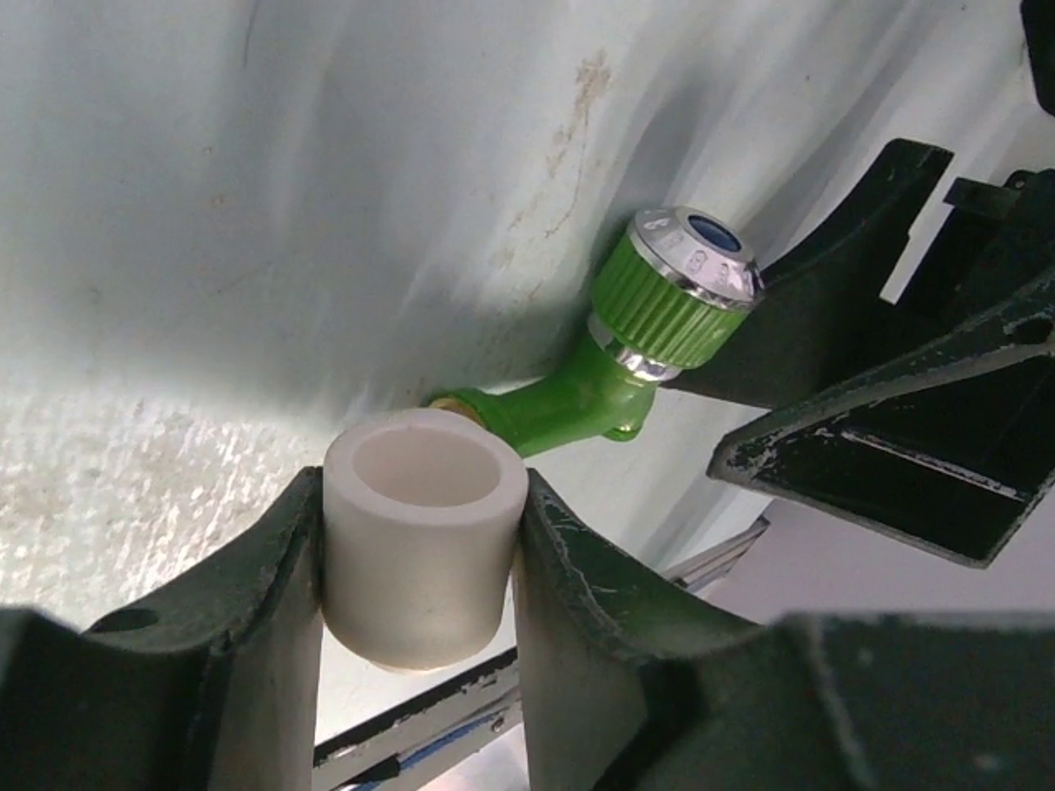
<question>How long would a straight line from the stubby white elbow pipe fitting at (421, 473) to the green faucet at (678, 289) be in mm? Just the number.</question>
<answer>86</answer>
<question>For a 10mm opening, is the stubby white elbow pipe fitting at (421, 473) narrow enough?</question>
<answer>No</answer>
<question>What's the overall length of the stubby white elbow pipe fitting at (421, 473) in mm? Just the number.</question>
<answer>45</answer>
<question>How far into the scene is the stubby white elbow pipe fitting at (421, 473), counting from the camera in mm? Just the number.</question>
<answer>129</answer>
